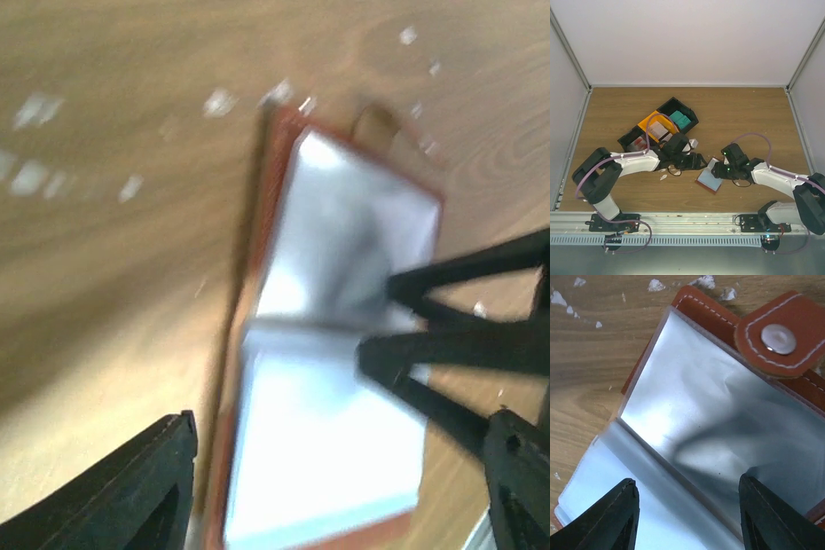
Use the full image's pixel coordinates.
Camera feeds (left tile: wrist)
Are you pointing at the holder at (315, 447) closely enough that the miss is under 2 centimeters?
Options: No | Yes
No
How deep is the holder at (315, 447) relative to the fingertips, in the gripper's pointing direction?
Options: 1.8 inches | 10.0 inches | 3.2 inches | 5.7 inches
1.8 inches
